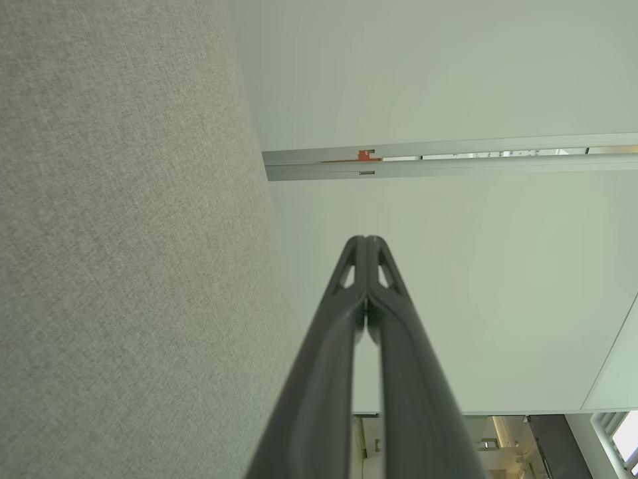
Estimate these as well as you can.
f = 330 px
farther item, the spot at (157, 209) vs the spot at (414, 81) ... the spot at (414, 81)
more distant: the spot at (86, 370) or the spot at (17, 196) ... the spot at (86, 370)
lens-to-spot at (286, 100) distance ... 26 inches
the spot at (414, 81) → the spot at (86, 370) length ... 25 inches
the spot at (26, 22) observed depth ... 6 inches
